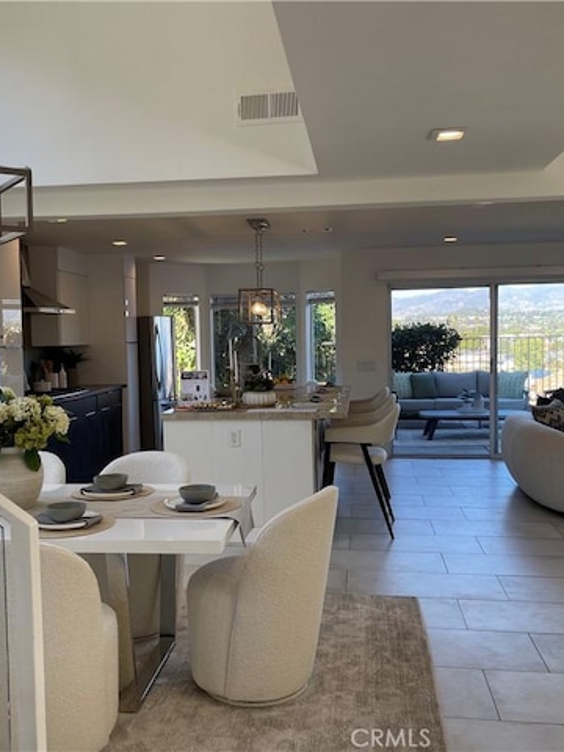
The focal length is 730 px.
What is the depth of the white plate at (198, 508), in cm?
297.3
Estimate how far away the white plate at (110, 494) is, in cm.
327.0
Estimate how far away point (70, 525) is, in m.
2.729
